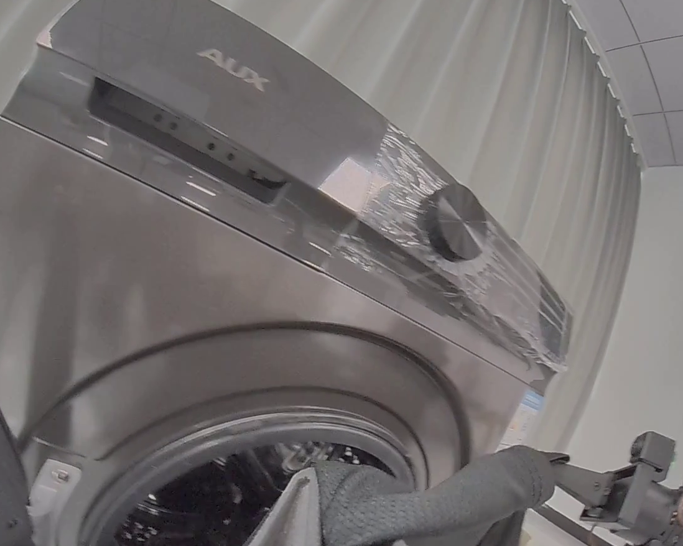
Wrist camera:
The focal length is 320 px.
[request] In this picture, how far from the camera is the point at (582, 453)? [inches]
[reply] Maybe 66.1 in.
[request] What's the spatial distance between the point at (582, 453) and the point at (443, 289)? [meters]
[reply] Straight line: 2.419 m.
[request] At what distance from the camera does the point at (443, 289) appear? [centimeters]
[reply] Somewhere near 24.2 cm.
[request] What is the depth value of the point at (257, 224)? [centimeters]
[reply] Around 17.6 cm.
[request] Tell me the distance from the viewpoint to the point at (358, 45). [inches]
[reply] It's about 29.8 in away.
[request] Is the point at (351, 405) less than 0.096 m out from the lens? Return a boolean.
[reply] false
